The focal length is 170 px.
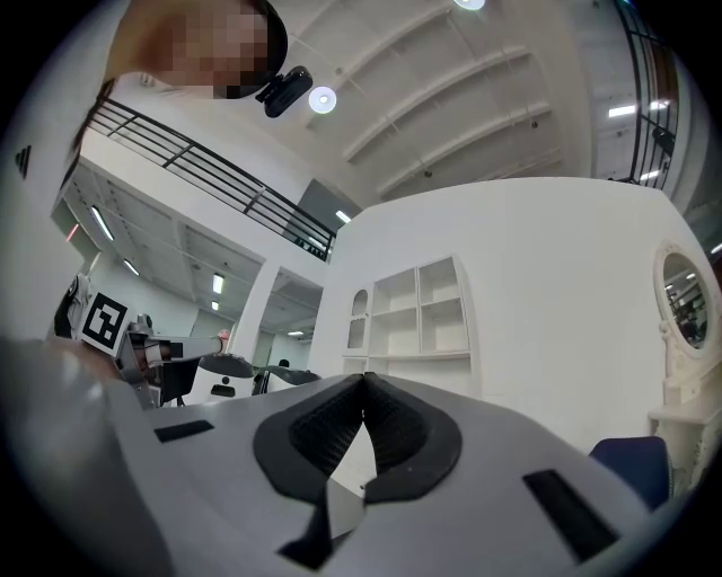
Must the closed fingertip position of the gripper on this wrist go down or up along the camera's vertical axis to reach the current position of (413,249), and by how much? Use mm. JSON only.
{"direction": "up", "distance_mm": 455}

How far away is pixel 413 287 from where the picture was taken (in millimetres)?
1420

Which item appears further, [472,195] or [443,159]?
[443,159]

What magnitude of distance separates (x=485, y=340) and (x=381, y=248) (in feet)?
4.787

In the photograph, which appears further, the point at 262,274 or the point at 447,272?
the point at 262,274

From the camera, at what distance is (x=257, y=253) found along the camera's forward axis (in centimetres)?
202.1

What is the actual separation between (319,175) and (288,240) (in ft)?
6.986

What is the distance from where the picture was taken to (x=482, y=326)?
3.058ft

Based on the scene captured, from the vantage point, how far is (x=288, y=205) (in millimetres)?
2705

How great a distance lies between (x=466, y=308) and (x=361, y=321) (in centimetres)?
78.9

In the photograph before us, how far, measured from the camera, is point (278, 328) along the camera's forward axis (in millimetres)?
6174

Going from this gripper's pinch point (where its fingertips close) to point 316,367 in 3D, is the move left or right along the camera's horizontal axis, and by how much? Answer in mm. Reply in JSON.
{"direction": "left", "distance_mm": 548}

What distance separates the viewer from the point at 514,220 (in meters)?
0.986

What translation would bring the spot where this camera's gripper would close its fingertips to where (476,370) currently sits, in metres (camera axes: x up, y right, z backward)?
(-0.369, 0.611, -0.647)

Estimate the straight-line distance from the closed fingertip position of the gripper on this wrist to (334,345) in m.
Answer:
1.874

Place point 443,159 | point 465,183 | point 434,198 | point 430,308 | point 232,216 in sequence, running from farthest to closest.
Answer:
point 465,183
point 443,159
point 232,216
point 434,198
point 430,308

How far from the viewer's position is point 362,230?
2513 millimetres

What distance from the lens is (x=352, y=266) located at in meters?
2.273

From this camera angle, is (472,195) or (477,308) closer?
(477,308)

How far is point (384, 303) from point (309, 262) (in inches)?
62.44

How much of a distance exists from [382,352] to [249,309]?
160.3 centimetres

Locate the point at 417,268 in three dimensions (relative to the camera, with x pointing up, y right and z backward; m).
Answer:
(0.156, 0.403, -1.192)

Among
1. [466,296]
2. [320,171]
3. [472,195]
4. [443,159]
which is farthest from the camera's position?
[443,159]

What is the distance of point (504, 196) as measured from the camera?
43.38 inches

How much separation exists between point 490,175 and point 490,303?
5.250 meters

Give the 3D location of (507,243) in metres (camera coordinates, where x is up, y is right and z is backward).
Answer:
(0.334, 1.042, -0.988)

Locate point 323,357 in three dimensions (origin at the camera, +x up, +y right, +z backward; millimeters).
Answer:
(-800, -461, -1914)
